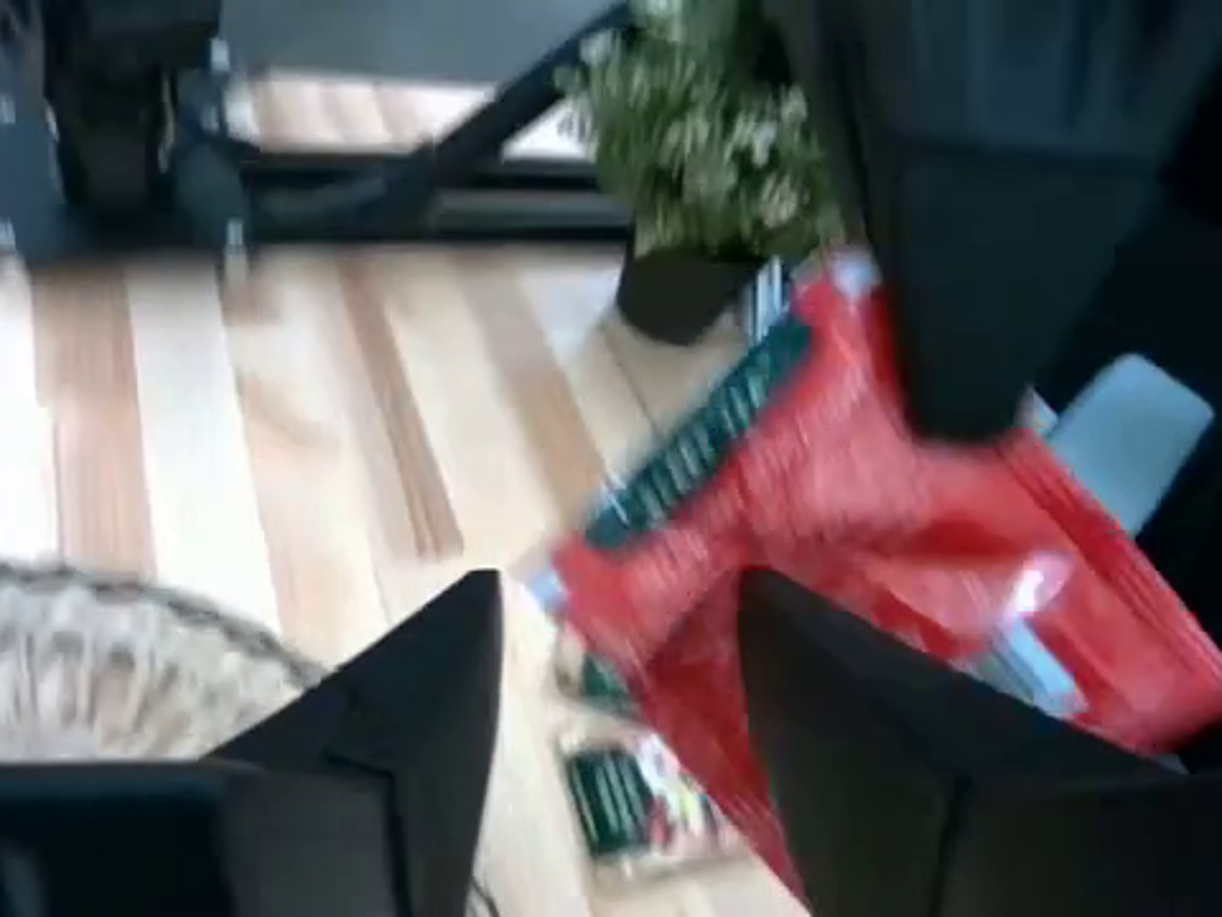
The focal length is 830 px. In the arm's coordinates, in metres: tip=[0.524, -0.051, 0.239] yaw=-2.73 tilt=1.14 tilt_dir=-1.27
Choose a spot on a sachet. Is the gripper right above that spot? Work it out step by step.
Sachet: pixel (849, 520)
Going straight down, the gripper lands at: (626, 610)
Gap right in the picture ≈ 0.026 m
Gap up in the picture ≈ 0.008 m
Picture right, in the arm's axes = (cos(yaw), sin(yaw)) = (cos(-2.73), sin(-2.73)) = (-0.916, -0.400)
Picture up, in the arm's axes = (-sin(yaw), cos(yaw)) = (0.400, -0.916)
Move = gap right × picture right + gap up × picture up = 0.026 × (-0.916, -0.400) + 0.008 × (0.400, -0.916) = (-0.021, -0.018) m
New position = tip + move = (0.524, -0.051) + (-0.021, -0.018) = (0.503, -0.069) m
Length of the move = √((-0.021)² + (-0.018)²) = 0.028 m
Lined up (within 0.02 m)? 0.028 ≥ 0.02, so no
